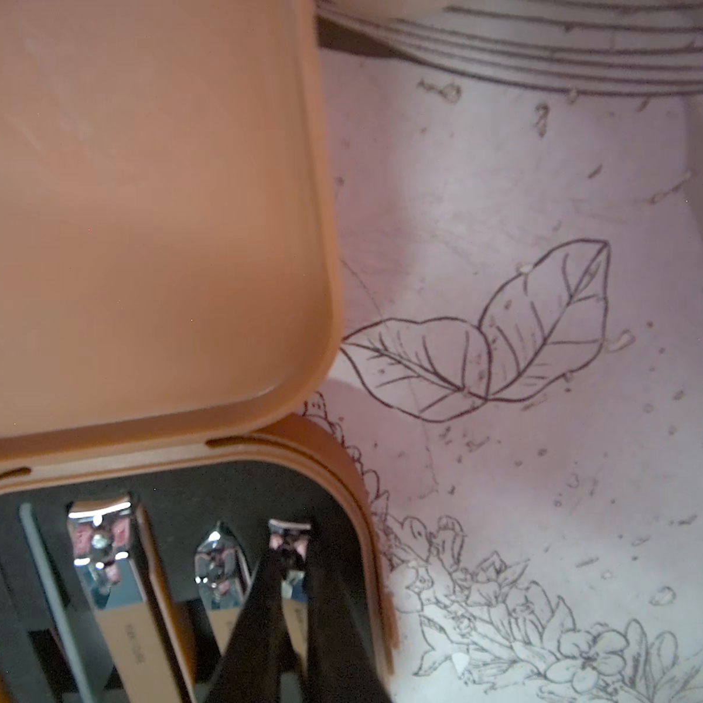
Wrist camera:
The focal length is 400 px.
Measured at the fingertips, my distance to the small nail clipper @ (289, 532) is 12 mm.
